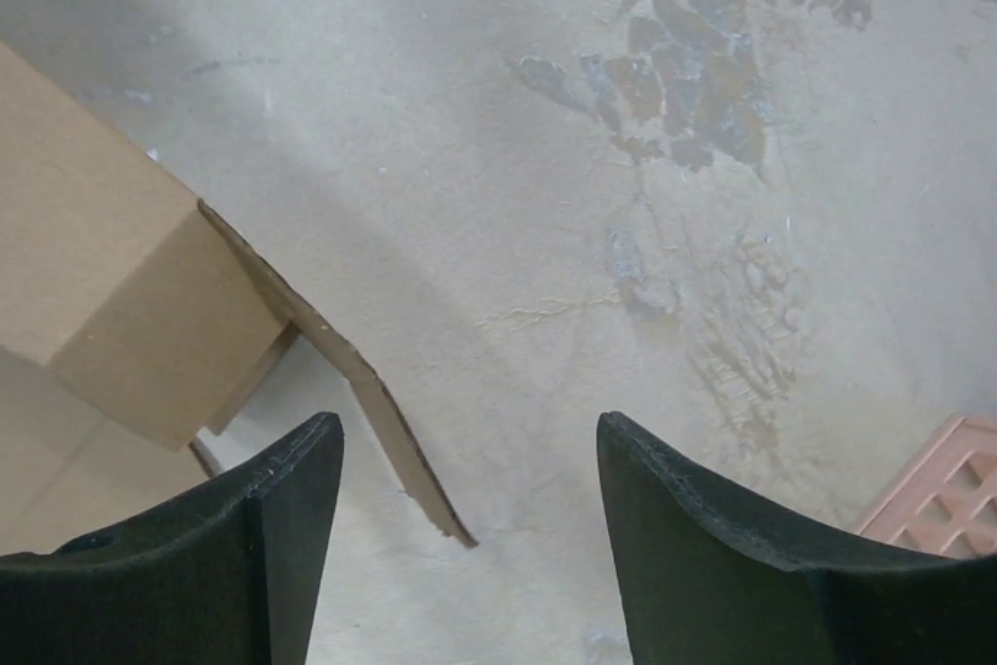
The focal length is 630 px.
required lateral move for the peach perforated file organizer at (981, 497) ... right
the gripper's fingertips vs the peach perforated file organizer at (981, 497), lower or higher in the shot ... higher
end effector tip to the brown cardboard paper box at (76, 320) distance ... 3 inches
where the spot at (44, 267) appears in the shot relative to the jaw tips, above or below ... above
